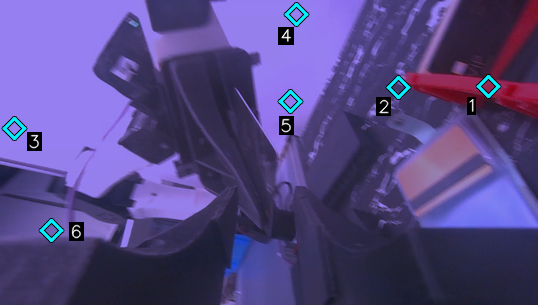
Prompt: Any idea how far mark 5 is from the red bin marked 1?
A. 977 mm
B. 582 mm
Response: B.

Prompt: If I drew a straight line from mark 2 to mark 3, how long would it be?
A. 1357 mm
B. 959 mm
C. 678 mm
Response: B.

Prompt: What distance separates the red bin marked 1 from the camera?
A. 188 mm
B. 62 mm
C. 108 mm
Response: A.

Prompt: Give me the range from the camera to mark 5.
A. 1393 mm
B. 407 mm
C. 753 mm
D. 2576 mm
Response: C.

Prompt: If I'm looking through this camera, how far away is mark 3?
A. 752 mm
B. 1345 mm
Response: A.

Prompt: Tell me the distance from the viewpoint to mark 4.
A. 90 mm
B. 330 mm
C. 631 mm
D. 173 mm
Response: C.

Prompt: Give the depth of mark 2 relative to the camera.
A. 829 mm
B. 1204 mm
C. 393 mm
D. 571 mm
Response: C.

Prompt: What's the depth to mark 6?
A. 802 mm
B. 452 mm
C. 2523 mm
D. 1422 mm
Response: C.

